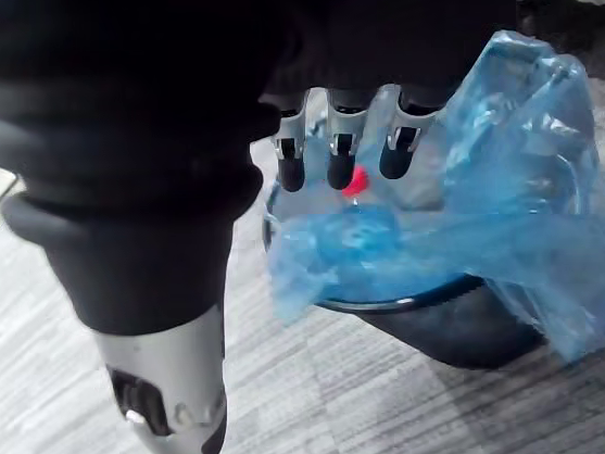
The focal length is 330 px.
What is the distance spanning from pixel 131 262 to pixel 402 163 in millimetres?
145

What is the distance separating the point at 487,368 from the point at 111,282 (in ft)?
1.351

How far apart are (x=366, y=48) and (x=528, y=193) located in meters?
0.190

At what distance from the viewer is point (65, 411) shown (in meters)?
0.834

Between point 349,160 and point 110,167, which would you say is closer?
point 110,167

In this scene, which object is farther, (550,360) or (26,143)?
(550,360)

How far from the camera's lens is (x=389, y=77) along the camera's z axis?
6.3 cm

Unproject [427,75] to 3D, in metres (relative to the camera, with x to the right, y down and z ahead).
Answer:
(0.023, -0.028, 0.063)

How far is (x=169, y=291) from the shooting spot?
91 mm

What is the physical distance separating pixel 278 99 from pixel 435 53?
1.85 inches

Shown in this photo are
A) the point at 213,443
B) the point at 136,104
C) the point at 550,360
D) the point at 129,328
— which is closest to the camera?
the point at 136,104

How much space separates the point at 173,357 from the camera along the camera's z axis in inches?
4.29

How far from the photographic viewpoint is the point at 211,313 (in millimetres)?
108

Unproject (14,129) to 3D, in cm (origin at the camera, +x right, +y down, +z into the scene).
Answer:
(-5.1, -1.7, 5.8)

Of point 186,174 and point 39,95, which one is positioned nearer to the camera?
point 39,95

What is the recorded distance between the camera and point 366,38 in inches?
2.12

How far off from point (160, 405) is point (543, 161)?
0.777 feet

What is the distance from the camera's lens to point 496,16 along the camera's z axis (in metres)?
0.055

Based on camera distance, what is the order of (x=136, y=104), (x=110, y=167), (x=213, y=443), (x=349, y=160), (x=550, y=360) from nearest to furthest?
(x=136, y=104) → (x=110, y=167) → (x=213, y=443) → (x=349, y=160) → (x=550, y=360)

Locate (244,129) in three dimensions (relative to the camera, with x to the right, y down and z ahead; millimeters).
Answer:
(-9, -15, 52)

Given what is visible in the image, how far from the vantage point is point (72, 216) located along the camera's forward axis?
0.069 metres

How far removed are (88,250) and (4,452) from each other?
127.5 centimetres

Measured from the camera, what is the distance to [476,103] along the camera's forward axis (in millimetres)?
240
